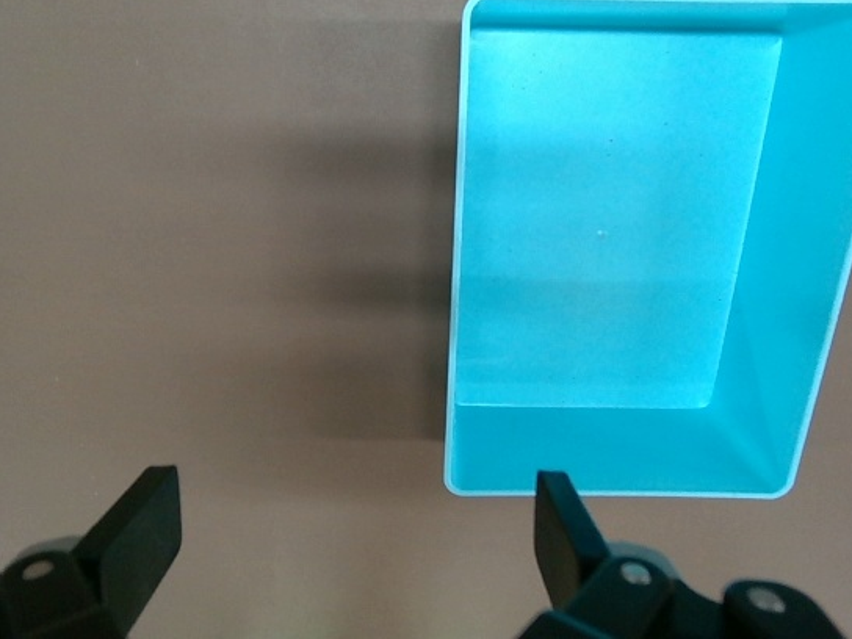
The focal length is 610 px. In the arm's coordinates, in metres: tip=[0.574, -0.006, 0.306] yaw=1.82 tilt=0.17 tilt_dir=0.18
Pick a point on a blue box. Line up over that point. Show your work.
Blue box: at (823, 248)
Going straight down, the gripper lands at: (389, 228)
Gap right in the image ≈ 0.277 m
Gap up in the image ≈ 0.002 m
Image right, in the arm's axes = (cos(yaw), sin(yaw)) = (cos(1.82), sin(1.82)) = (-0.247, 0.969)
Image up, in the arm's axes = (-sin(yaw), cos(yaw)) = (-0.969, -0.247)
Move = gap right × image right + gap up × image up = 0.277 × (-0.247, 0.969) + 0.002 × (-0.969, -0.247) = (-0.070, 0.268) m
Goal = tip + move = (0.574, -0.006) + (-0.070, 0.268) = (0.504, 0.262) m
Length of the move = √((-0.070)² + 0.268²) = 0.277 m
Lined up before the move (within 0.02 m)? 0.277 ≥ 0.02, so no
